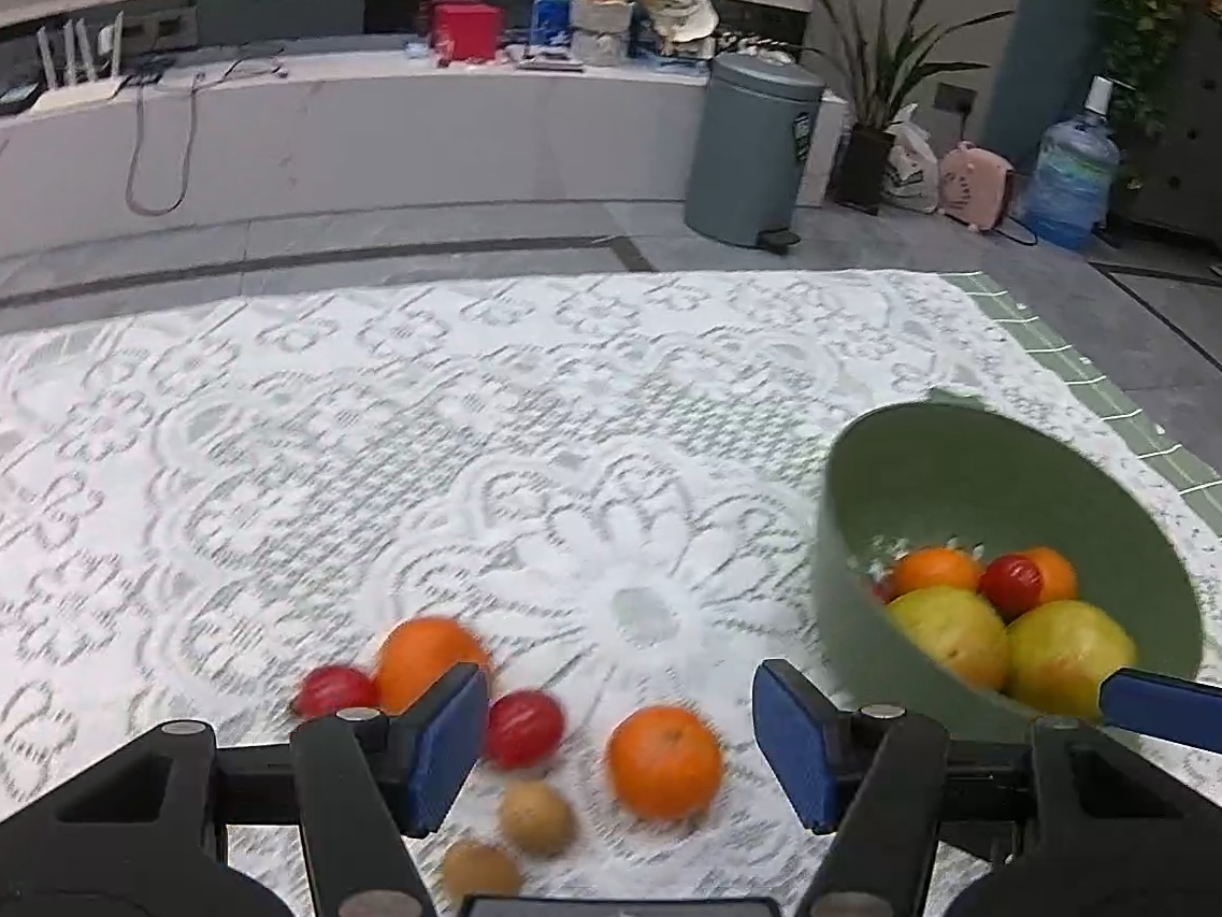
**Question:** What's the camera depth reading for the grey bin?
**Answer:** 1.527 metres

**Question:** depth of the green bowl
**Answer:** 0.403 metres

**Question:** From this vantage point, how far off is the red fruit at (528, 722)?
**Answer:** 0.289 metres

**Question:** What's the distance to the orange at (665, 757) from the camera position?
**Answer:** 0.274 metres

